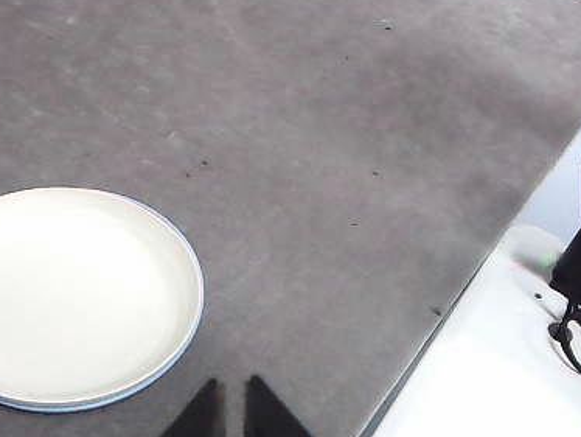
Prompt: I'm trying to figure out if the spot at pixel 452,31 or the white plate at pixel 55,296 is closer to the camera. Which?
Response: the white plate at pixel 55,296

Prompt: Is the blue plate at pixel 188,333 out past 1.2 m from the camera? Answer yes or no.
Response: no

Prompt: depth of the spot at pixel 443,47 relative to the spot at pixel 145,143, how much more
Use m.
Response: around 0.204 m

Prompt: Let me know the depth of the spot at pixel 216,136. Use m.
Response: around 0.685 m

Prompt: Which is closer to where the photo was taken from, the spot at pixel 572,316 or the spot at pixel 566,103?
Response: the spot at pixel 572,316

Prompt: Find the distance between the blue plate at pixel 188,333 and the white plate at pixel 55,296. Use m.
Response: around 0.108 m

